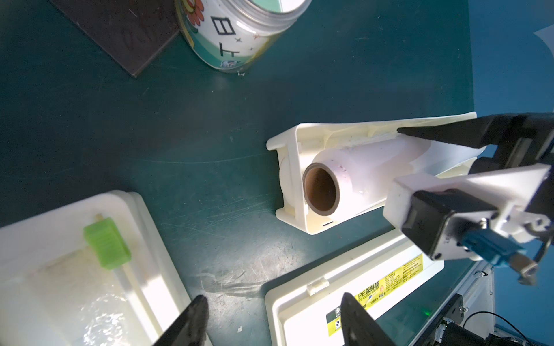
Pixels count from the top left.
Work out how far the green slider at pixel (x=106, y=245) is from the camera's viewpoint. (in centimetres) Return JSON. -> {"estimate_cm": 9.2}
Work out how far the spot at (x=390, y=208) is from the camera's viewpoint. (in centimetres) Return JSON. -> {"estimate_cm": 13.4}
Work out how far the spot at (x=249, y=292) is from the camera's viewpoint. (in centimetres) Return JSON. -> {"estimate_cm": 21.7}
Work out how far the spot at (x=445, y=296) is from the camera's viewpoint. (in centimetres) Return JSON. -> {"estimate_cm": 42.4}
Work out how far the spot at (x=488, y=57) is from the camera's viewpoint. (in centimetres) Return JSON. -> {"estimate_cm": 39.3}
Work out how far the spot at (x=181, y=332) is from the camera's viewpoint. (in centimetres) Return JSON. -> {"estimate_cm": 7.1}
